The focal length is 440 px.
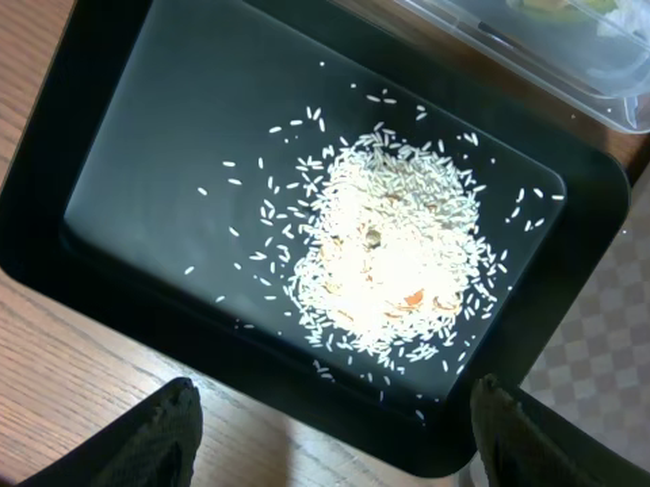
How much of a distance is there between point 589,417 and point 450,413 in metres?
0.09

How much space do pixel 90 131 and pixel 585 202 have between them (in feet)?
0.89

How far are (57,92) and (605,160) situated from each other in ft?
0.86

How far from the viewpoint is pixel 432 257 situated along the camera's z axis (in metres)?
0.24

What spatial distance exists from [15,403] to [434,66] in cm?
31.7

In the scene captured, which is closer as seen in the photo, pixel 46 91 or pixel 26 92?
pixel 46 91

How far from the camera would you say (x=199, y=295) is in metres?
0.26

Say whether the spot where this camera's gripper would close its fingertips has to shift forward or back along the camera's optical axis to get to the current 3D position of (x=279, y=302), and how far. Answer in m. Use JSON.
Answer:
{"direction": "forward", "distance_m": 0.161}

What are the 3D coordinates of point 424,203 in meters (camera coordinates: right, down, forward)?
(0.055, -0.022, 0.241)

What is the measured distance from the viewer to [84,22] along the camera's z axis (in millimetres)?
205

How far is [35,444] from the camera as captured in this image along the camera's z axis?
28.1 centimetres

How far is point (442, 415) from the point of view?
26.2 cm

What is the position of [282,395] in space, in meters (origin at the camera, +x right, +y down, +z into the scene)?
(-0.023, 0.081, 0.234)

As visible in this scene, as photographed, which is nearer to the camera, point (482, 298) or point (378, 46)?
point (378, 46)

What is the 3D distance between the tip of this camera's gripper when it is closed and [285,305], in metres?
0.16

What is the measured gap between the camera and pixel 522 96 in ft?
0.76

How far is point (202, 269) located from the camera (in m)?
0.26

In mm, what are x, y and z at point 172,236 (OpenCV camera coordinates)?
(-87, -4, 252)

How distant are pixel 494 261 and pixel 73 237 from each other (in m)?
0.24

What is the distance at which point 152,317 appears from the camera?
24.6cm

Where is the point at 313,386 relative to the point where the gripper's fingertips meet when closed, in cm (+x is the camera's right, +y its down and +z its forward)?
(-0.7, 4.9, 16.0)

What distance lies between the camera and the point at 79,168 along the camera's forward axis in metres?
0.25

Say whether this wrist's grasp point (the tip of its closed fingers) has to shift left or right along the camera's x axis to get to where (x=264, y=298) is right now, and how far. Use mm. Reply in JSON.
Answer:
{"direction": "left", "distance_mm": 35}

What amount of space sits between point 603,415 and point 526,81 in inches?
7.97
